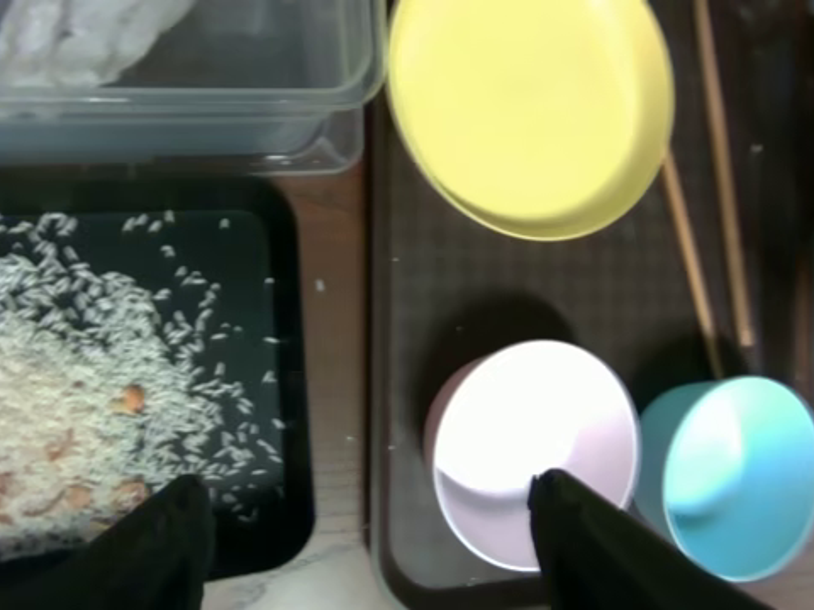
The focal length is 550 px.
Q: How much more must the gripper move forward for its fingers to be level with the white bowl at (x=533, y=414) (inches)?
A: 7.7 inches
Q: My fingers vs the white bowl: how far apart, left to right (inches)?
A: Right: 3.9 inches
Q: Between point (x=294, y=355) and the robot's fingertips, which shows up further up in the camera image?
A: Point (x=294, y=355)
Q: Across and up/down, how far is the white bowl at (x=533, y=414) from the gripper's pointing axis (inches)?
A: Right: 3.9 inches; down: 5.1 inches
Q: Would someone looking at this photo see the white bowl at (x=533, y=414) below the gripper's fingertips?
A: No
